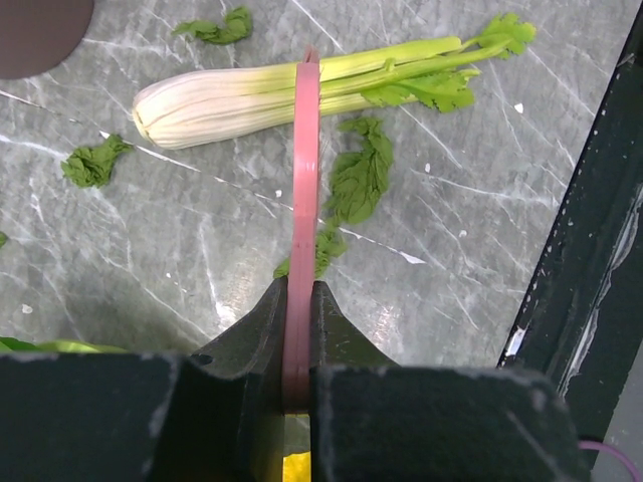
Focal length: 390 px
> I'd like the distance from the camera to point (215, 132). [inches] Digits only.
13.4
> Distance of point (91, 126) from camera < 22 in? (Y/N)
Y
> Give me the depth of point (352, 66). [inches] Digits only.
13.4
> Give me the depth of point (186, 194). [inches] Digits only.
14.4
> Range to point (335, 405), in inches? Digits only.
1.3
